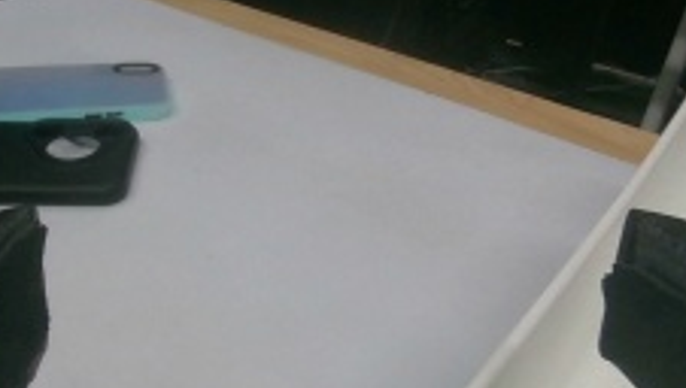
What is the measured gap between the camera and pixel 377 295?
29.6 cm

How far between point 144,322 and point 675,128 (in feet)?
0.693

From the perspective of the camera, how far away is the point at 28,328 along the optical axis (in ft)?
0.269

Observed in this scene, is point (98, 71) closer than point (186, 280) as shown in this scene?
No

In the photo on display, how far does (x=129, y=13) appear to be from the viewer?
57.2cm

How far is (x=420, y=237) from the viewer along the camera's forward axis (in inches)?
13.19

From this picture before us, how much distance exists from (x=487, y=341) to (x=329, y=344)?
0.214 feet

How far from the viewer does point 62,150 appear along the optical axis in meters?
0.360

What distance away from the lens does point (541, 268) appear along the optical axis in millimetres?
325

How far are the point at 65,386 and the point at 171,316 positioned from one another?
52 mm

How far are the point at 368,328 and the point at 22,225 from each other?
0.210m

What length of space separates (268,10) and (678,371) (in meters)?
1.712

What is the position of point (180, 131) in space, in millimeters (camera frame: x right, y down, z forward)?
(-102, -39, 403)

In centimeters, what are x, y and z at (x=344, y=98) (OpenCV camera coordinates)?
(-0.1, -6.6, 46.2)

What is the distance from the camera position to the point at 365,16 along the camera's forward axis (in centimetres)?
163.0

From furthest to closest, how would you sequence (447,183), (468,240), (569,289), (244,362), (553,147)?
1. (553,147)
2. (447,183)
3. (468,240)
4. (244,362)
5. (569,289)

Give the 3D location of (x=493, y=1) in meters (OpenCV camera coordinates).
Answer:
(0.444, -0.582, 2.075)

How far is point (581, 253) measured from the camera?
0.575 feet

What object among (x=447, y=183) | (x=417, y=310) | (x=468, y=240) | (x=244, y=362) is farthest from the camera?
(x=447, y=183)

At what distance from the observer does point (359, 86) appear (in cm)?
48.4

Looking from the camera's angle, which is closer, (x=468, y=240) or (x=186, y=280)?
(x=186, y=280)

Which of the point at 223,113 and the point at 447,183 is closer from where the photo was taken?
the point at 447,183

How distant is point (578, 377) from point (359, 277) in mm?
97
